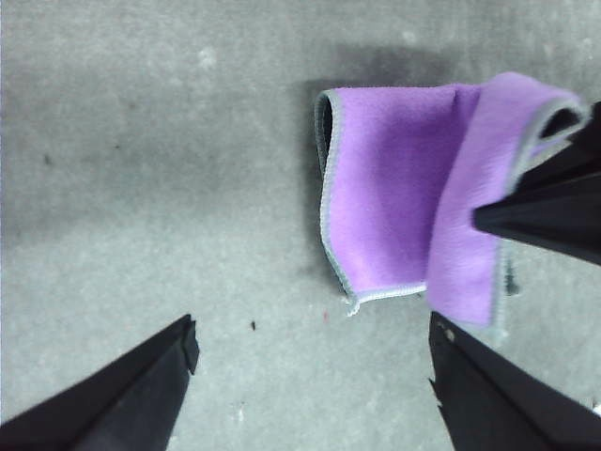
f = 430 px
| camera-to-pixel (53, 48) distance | 185 millimeters. |
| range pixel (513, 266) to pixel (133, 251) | 258 millimeters. |
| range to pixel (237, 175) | 223 millimeters. |
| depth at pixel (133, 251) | 203 millimeters. |
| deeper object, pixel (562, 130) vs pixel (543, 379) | Pixel (543, 379). |
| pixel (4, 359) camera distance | 183 millimeters. |
